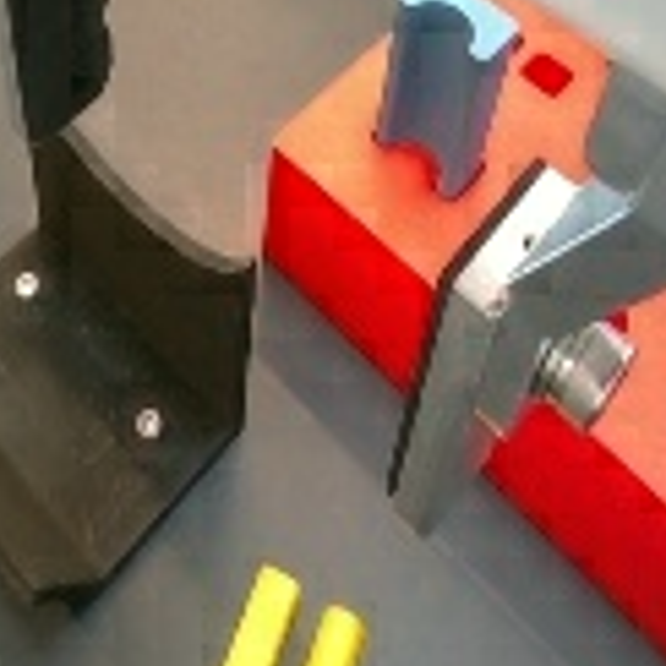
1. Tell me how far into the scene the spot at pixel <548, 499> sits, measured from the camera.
13 inches
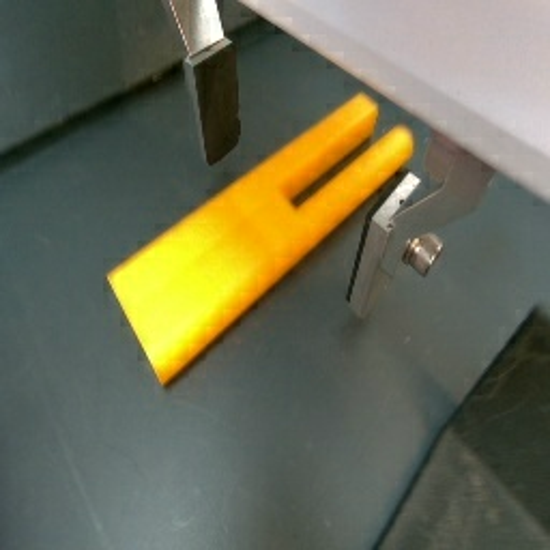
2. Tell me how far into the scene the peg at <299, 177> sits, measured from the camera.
6 inches
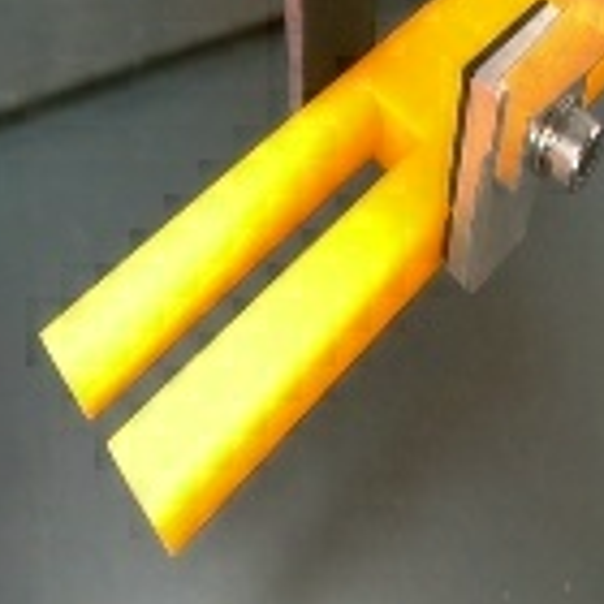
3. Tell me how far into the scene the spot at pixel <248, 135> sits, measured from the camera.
10 inches
